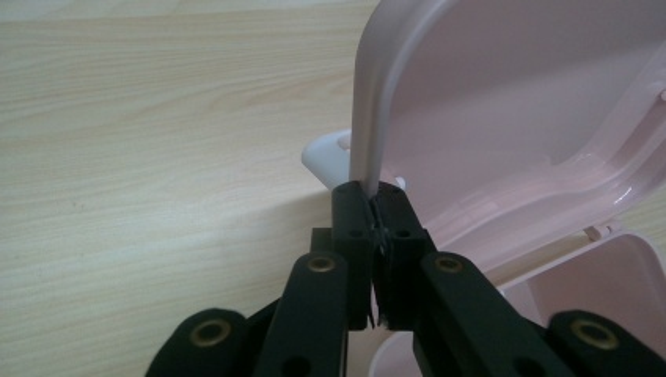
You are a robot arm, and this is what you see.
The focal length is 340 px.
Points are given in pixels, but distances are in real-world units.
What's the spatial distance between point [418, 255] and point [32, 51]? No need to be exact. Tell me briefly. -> Somewhere around 36cm.
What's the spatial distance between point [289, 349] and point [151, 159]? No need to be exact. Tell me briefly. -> Somewhere around 28cm.
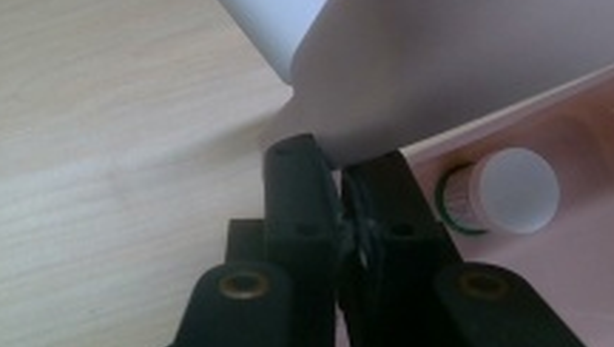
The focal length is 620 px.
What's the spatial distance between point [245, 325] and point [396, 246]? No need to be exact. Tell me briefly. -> Somewhere around 2cm.
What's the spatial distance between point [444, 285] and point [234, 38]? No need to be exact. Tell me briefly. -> Somewhere around 29cm.
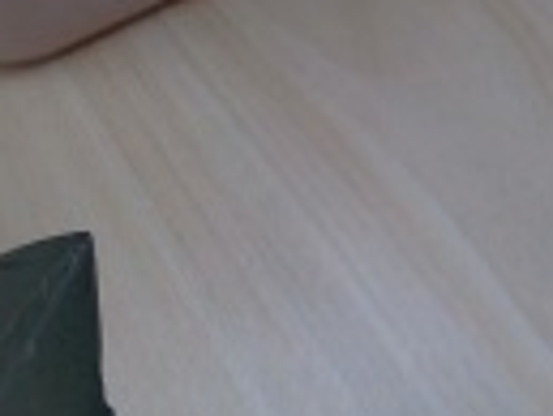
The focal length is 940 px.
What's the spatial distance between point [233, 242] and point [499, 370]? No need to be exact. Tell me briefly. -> Somewhere around 5cm.
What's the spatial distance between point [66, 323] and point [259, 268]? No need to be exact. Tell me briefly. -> Somewhere around 7cm.
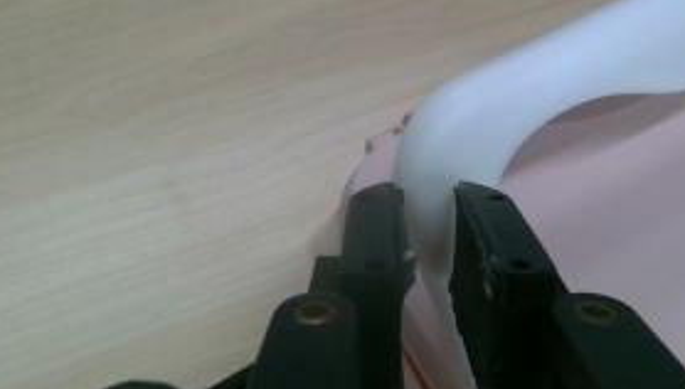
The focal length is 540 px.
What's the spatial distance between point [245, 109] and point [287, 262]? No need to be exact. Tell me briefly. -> Somewhere around 9cm.
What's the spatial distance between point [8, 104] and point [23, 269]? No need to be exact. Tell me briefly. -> Somewhere around 9cm.
